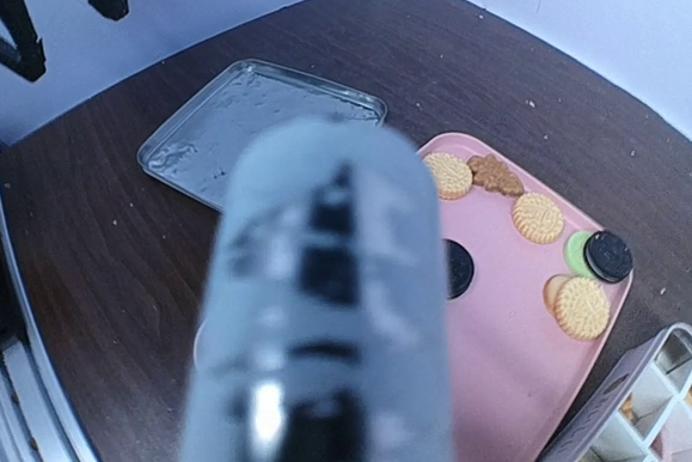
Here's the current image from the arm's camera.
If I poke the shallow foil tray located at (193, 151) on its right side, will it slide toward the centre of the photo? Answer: no
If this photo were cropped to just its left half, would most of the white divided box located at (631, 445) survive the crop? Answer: no
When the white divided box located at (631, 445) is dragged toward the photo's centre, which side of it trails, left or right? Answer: right
